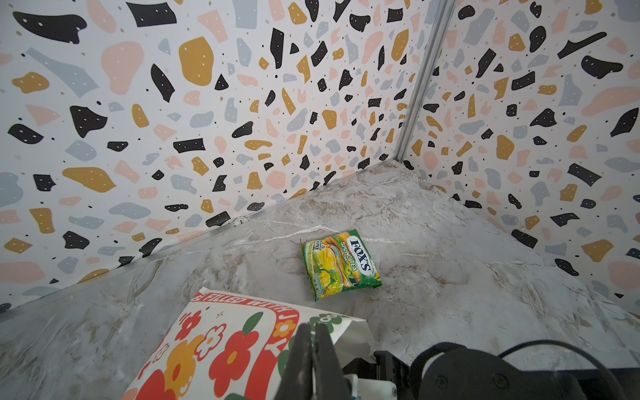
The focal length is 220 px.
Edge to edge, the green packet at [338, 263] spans 140 mm.
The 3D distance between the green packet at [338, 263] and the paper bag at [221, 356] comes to 316 mm.
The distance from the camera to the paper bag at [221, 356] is 171 mm.
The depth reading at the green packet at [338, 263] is 463 mm.
